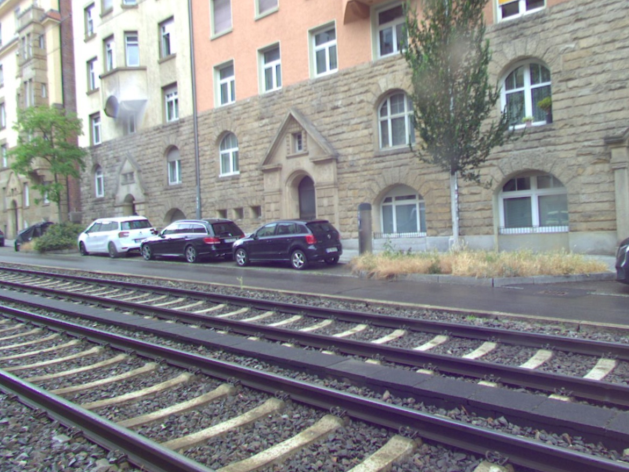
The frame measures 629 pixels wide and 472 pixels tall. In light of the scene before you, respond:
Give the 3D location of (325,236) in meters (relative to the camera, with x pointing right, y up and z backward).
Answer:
(0.35, 0.00, -15.74)

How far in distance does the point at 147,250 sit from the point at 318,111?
8.39 meters

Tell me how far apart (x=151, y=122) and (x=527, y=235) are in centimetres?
2100

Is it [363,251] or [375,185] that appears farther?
[375,185]

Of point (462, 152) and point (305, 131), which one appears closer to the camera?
point (462, 152)

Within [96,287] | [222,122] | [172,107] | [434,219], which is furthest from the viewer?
[172,107]

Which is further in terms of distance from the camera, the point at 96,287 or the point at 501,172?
the point at 501,172

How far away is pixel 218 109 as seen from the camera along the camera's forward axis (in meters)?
25.2

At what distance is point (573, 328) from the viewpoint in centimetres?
1461

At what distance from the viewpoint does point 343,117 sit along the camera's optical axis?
65.6 feet

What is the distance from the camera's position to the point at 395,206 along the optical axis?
1923cm

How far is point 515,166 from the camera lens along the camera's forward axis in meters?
15.6

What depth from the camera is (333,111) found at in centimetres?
2032

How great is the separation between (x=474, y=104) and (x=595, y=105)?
368cm

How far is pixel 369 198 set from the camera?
762 inches

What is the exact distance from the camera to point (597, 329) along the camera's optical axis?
1413 centimetres

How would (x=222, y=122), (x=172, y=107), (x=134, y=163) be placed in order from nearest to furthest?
(x=222, y=122), (x=172, y=107), (x=134, y=163)

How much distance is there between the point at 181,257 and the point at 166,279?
472cm

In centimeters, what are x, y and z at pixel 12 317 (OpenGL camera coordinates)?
(-504, -133, -915)

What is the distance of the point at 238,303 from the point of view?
9850 mm

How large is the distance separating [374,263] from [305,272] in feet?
8.11

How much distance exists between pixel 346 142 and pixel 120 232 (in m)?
9.96

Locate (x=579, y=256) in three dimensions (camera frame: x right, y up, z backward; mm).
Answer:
(6226, -466, -12412)
